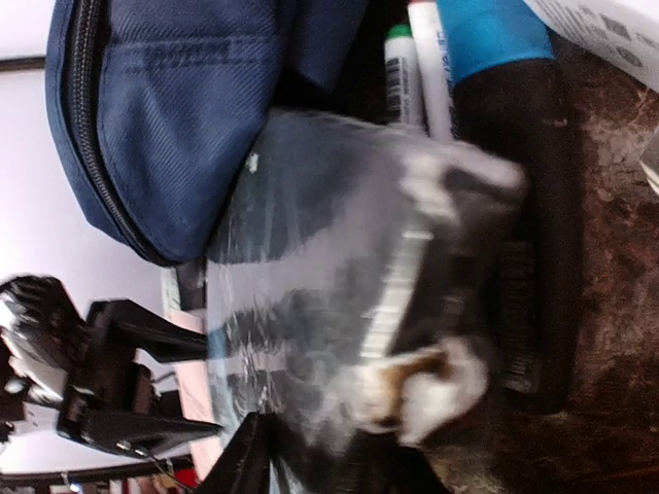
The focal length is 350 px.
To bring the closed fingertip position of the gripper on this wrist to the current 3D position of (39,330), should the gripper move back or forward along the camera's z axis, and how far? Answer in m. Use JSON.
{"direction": "forward", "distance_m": 0.035}

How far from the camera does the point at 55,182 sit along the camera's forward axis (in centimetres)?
63.7

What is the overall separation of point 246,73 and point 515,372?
0.106 meters

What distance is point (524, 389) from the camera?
6.3cm

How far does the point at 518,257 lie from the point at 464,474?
73mm

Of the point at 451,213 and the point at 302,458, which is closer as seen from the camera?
the point at 451,213

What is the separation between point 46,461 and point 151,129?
0.936 meters

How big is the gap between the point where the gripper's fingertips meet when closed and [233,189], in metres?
0.091

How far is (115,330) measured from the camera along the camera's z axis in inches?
8.08

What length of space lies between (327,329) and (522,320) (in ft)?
0.132

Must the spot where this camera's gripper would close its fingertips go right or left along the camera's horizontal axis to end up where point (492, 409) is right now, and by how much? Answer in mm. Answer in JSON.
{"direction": "right", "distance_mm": 46}

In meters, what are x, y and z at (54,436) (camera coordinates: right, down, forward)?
(-0.628, 0.446, 0.582)

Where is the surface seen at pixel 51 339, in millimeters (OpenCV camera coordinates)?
(-138, 47, 141)

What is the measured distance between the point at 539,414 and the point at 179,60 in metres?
0.133

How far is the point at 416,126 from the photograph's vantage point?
0.089m

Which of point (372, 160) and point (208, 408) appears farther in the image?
point (208, 408)

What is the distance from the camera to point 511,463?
0.241 feet

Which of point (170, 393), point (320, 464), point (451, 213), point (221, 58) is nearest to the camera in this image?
point (451, 213)

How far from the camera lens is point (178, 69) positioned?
9.2cm

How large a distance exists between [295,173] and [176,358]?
204 millimetres

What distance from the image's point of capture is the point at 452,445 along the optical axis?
0.303 feet

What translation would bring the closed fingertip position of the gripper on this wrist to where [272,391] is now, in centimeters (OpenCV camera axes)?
(-1.4, -1.0, 0.2)

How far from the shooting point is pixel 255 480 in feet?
0.238

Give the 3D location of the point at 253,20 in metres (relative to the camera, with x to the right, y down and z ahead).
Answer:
(-0.019, -0.066, 0.086)

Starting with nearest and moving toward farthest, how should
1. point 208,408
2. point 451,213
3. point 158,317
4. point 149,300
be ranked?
point 451,213
point 158,317
point 208,408
point 149,300

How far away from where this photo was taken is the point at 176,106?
99mm

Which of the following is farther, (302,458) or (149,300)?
(149,300)
